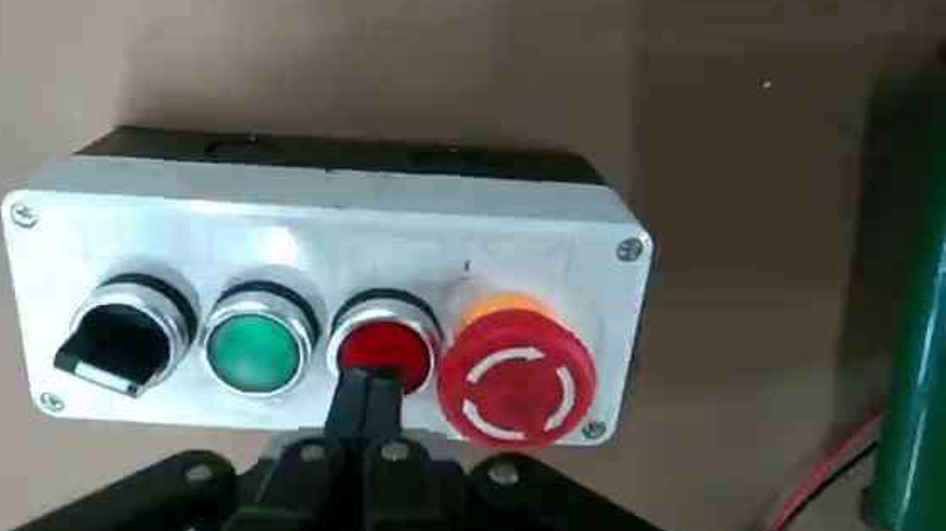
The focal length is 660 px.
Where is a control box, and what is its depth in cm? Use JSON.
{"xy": [201, 275], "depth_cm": 17.1}
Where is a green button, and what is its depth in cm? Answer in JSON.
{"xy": [255, 354], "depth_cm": 16.7}
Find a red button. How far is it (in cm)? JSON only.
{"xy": [516, 381], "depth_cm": 15.6}
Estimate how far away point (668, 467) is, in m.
0.28
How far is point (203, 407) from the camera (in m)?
0.18
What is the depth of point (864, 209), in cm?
23.6
